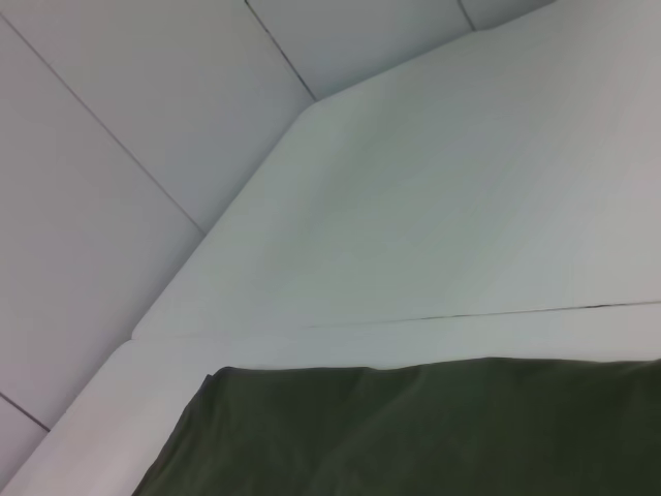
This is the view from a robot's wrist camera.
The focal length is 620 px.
what is the distance from camera to the point at x=280, y=34 minus the distance to the point at x=336, y=281
Give it in millimetres. No need to be exact.
486
Can you see whether the point at x=131, y=239 or the point at x=506, y=369 is farther from the camera?
point at x=131, y=239
Please tell me the depth of the point at x=617, y=472 as seen from the camera. Give it in millimetres. No need to be exact.
331
Checking: how far is the point at x=334, y=274 from the point at x=336, y=281 in millimetres? No need to be exact.
15
In this picture, how far from the camera is the point at x=471, y=315 in millimetres? No need to be exact.
498
What's the range from the camera to the point at x=334, y=274 in millimetres? No need to be exact.
682
From the point at x=280, y=34, how far is the point at x=506, y=369 in millimetres? No need to be exact.
894
So how far is the point at x=131, y=239 from the point at x=471, y=315 in millimetres? No need to be exact.
648
